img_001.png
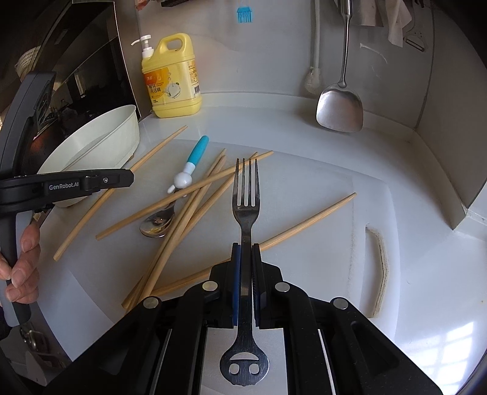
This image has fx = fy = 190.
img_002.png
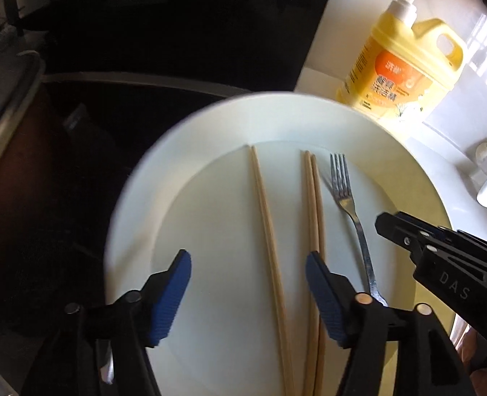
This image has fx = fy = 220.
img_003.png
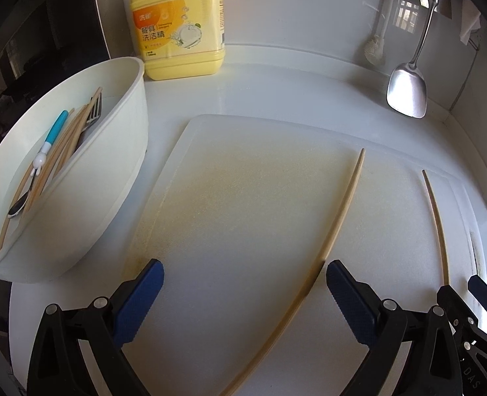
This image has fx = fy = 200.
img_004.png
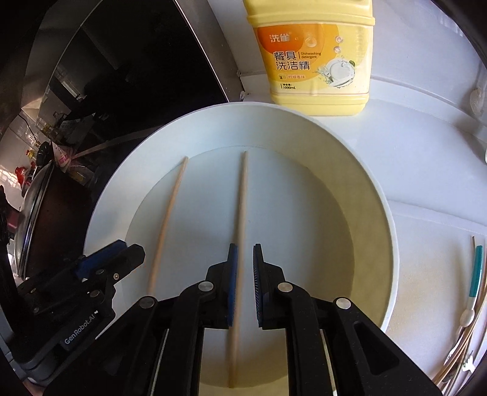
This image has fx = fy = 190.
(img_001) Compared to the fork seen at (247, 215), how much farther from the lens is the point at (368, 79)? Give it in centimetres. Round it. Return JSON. {"value_cm": 12}
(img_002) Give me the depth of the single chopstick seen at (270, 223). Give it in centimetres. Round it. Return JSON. {"value_cm": 18}
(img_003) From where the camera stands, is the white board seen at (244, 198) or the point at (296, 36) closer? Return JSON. {"value": "white board seen at (244, 198)"}
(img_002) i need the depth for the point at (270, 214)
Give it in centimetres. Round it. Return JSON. {"value_cm": 19}
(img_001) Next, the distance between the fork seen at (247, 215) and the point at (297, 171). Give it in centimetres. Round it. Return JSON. {"value_cm": 11}
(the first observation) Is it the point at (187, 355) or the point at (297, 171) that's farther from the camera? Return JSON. {"value": "point at (297, 171)"}
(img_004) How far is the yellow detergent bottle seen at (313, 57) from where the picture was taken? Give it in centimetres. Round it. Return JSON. {"value_cm": 14}
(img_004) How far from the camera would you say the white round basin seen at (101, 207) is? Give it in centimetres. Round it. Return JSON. {"value_cm": 18}
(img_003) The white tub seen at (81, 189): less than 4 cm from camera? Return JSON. {"value": false}
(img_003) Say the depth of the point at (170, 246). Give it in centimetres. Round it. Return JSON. {"value_cm": 12}
